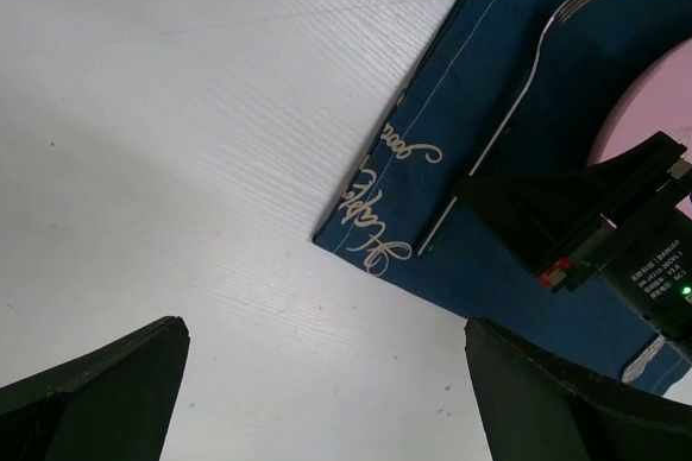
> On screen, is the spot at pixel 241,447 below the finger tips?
Yes.
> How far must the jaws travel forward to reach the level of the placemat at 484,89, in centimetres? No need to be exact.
Around 20 cm.
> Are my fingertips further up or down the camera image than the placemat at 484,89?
Down.
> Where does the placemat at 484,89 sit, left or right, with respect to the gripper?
Right.
